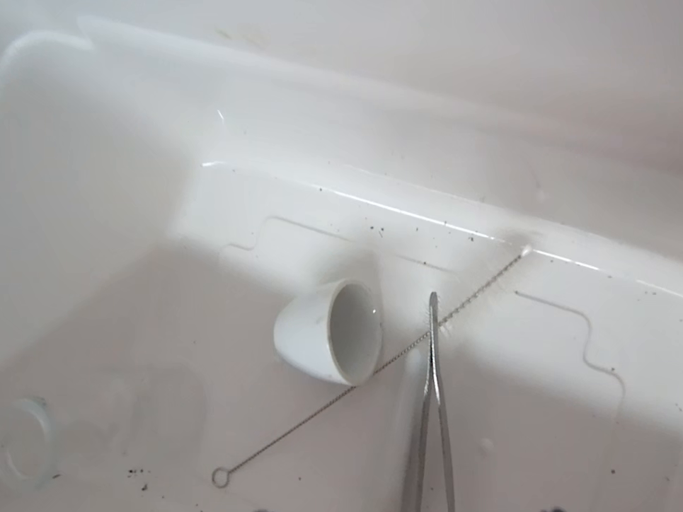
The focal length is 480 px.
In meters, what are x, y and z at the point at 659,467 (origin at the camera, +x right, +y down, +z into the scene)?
(0.138, 0.086, 0.187)

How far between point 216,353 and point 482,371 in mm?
141

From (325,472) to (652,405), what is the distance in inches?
6.14

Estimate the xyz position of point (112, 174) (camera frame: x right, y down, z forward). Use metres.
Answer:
(-0.104, -0.035, 0.238)

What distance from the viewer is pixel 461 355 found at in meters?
0.219

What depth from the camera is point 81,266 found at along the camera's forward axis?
9.34 inches

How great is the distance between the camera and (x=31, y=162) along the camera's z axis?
8.12 inches

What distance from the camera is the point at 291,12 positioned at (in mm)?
103

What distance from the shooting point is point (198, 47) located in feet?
0.470

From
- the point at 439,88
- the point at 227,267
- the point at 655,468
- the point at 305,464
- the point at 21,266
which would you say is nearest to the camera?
the point at 439,88

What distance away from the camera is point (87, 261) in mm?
240

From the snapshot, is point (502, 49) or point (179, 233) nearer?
point (502, 49)

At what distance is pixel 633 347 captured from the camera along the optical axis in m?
0.193

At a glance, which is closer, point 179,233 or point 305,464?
point 305,464

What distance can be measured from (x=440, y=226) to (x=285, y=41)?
0.430ft

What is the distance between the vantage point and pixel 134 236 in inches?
10.24

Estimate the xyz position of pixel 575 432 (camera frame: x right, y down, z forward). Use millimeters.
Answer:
(105, 74, 199)

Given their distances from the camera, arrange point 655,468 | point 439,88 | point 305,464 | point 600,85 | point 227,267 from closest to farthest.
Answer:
1. point 600,85
2. point 439,88
3. point 655,468
4. point 305,464
5. point 227,267

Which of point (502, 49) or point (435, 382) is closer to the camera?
point (502, 49)

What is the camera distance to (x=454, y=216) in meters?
0.222

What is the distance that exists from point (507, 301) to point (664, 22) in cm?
16.2

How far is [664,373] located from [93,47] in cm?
25.2

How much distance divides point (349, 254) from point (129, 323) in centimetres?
12.6
